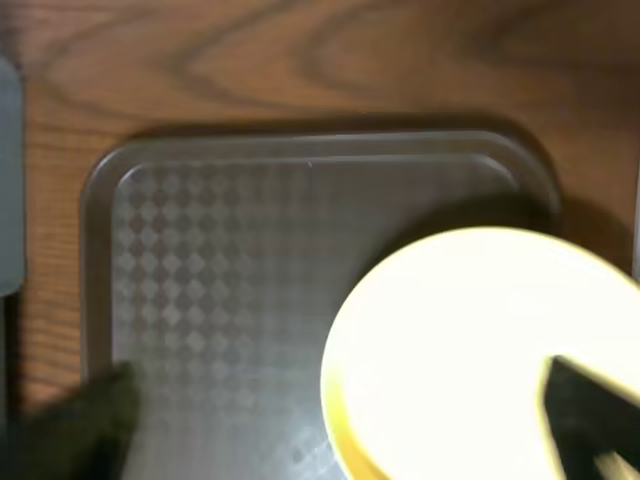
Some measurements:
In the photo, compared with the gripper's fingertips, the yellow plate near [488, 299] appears higher.
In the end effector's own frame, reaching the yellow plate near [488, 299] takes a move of 8.9 centimeters to the right, 6.4 centimeters down and 14.0 centimeters forward.
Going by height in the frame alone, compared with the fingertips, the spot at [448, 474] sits lower.
